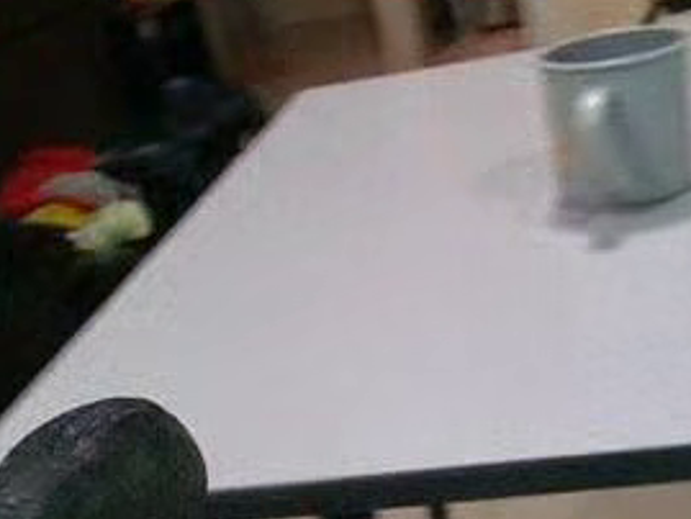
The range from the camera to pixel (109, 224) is 145.8 cm.
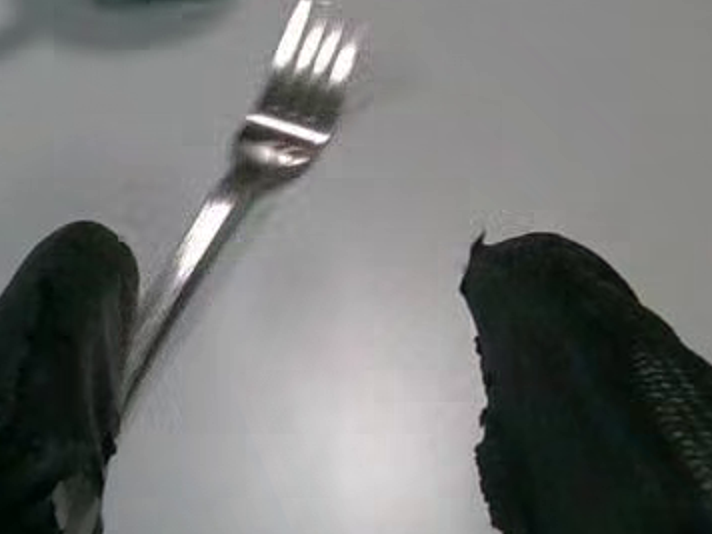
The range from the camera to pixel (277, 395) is 19.1 cm.
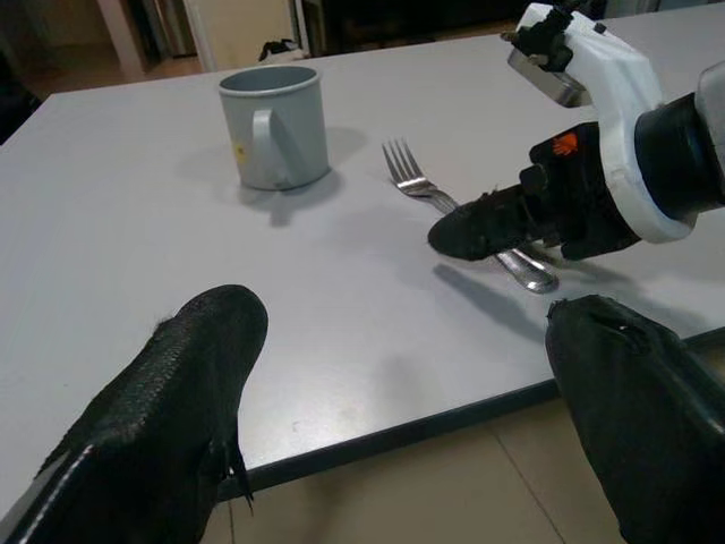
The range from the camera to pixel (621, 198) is 17.3 cm.
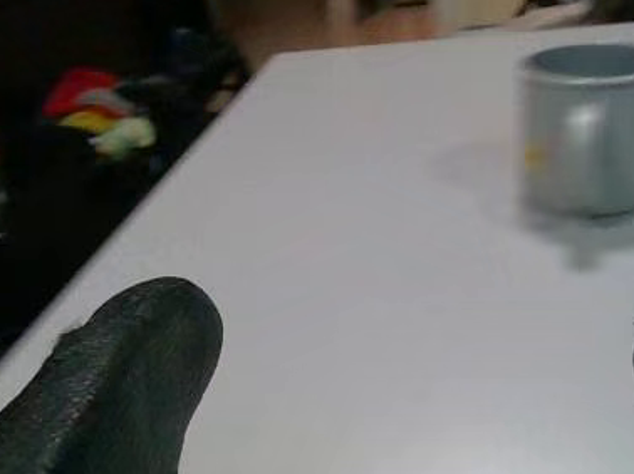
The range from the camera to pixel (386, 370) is 28.2 cm.
